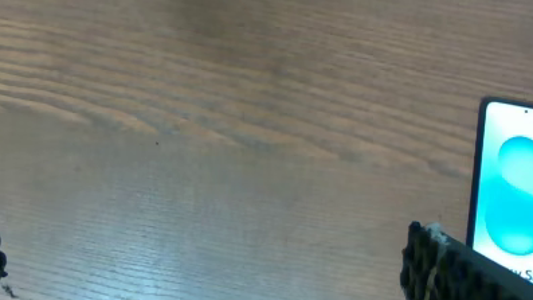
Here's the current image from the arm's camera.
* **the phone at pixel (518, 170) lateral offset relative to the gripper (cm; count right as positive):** +28
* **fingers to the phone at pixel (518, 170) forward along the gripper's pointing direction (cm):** 24
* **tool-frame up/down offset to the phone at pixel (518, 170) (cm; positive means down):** +15
